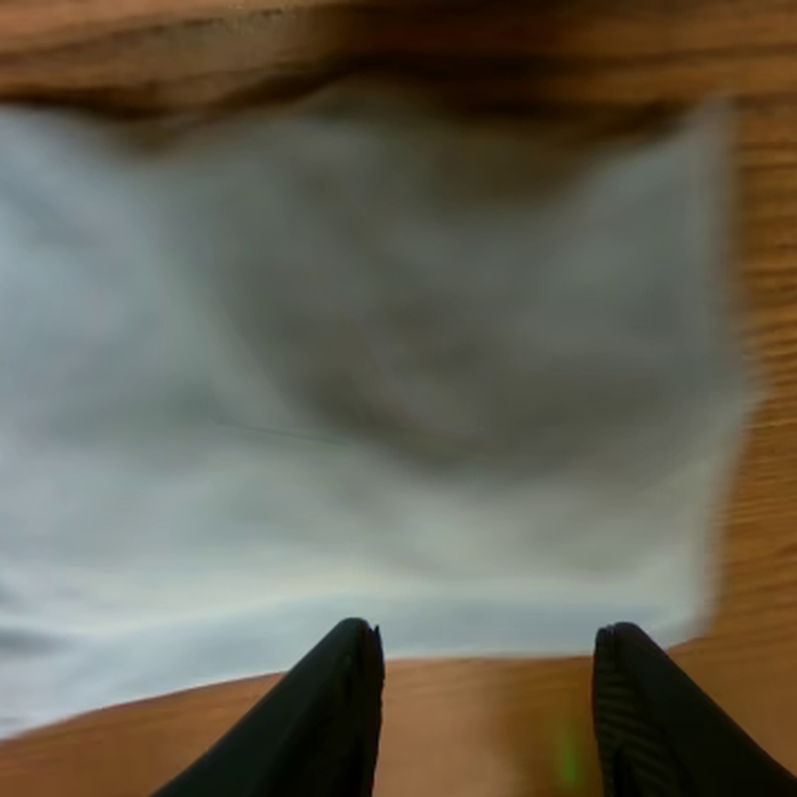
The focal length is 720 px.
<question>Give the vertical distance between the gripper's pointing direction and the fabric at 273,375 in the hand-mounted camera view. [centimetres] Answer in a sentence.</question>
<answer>The fabric at 273,375 is 0.6 cm up.</answer>
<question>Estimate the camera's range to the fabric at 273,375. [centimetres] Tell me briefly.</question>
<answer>16.6 cm from the camera.</answer>
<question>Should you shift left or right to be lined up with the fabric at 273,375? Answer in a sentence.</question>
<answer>It's left for the fabric at 273,375.</answer>
